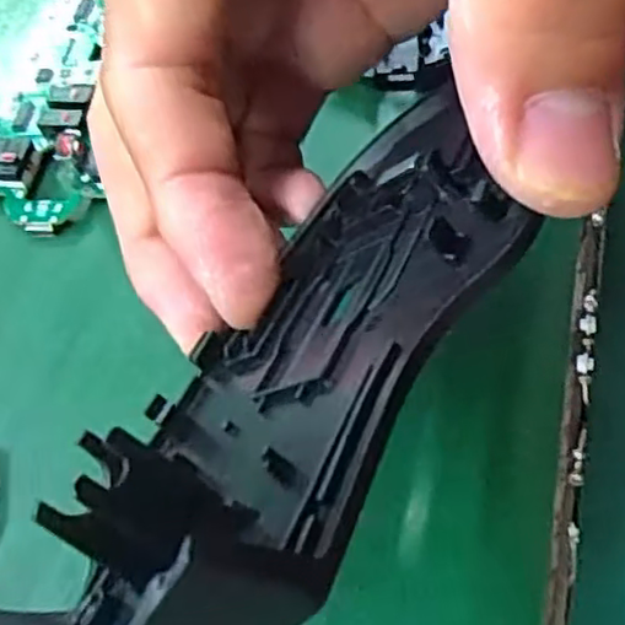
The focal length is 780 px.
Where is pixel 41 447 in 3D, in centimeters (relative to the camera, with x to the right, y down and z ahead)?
(-6.3, 3.1, 19.9)

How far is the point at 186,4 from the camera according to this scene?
0.126 m

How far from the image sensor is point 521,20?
85 mm

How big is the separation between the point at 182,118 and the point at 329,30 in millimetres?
54

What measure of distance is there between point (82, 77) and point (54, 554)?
142 millimetres

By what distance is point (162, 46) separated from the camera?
0.127m

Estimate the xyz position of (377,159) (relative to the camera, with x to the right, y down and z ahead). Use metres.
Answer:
(0.014, -0.032, 0.161)

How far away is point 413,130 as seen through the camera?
0.515 ft

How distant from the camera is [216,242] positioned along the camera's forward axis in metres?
0.130

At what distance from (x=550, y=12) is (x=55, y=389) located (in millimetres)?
161

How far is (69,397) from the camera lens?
0.204 meters

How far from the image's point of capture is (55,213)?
228 millimetres

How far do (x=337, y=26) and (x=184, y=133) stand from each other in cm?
5.7

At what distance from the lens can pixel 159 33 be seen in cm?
12.7

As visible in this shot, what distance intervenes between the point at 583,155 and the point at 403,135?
0.240ft

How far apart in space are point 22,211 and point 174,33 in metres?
0.118

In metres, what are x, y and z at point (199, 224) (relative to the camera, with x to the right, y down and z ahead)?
(-0.018, -0.015, 0.131)

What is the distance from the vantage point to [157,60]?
128 mm
